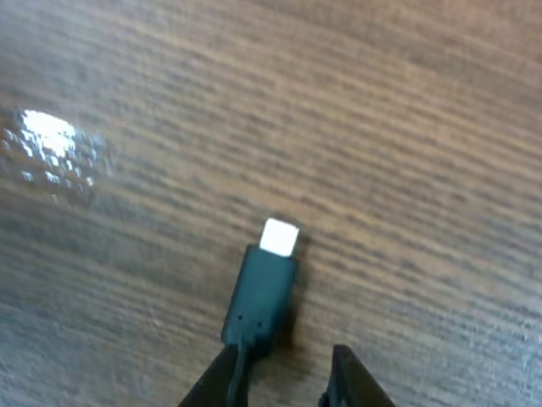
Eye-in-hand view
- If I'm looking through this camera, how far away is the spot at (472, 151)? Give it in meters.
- 0.106 metres.
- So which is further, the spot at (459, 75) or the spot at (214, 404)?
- The spot at (459, 75).
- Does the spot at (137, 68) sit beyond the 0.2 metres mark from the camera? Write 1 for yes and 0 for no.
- 0
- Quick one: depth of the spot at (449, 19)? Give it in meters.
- 0.107 metres.
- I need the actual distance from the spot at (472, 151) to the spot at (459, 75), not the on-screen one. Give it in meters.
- 0.018 metres.
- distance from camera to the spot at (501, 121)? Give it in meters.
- 0.107 metres.
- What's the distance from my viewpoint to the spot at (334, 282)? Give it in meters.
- 0.106 metres.
